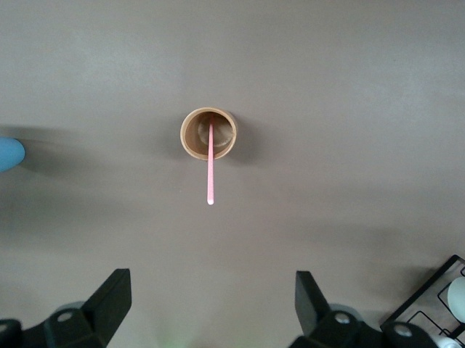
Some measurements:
[request] how far ahead of the gripper tips is the tan cup along its axis
Options: 68.7cm | 34.1cm
[reply] 34.1cm
[request] wrist cam: the tan cup above or below the jaws' center line, how far
Options: down by 9.0cm | up by 9.0cm
[reply] up by 9.0cm
[request] Say whether the arm needs to shift left or right to align with the tan cup.
Options: left | right
[reply] left
